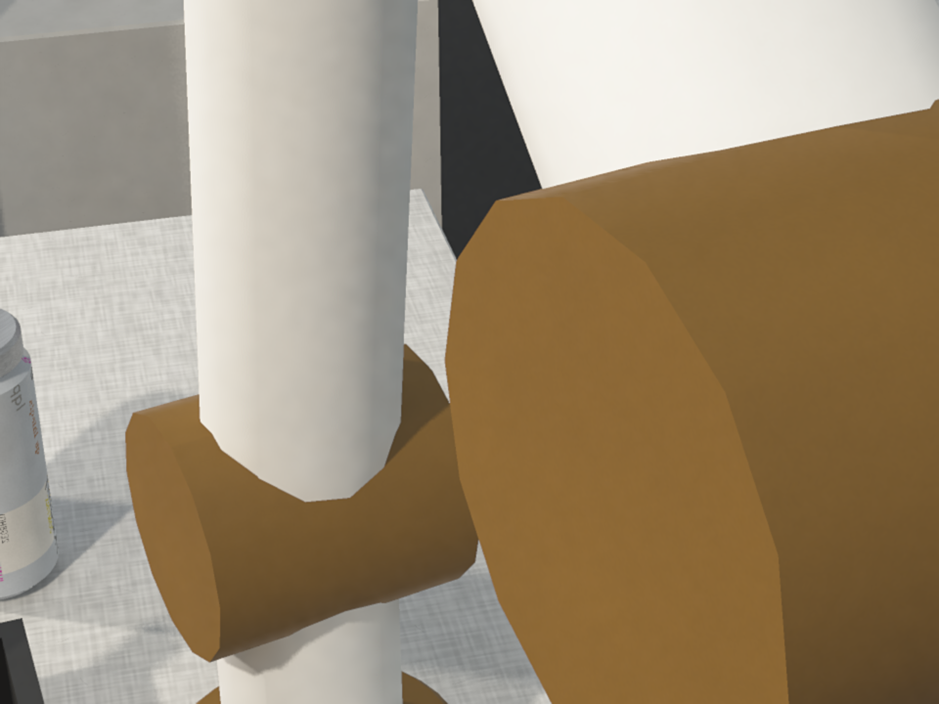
Compute the depth of pixel (52, 297) in camera coordinates. (Unit: inches) The distance from the camera to pixel (52, 297) is 48.9in.
What's the camera's distance to pixel (21, 680)? (Unit: inches) Measured from the camera, pixel (21, 680) is 32.8in away.
How far from the camera would you say pixel (290, 627) is? (Unit: inches) The camera sees pixel (290, 627) at a depth of 29.8in.
Am I right that pixel (802, 373) is closer to the camera than pixel (68, 176), or not? Yep.
how far away is pixel (2, 683) from the camera in this shot
(Unit: inches) The scene depth at pixel (2, 683) is 34.1in.
How far does pixel (409, 327) lie from the point of view of this shot? (Unit: inches) The camera is separated from pixel (409, 327) by 47.6in.
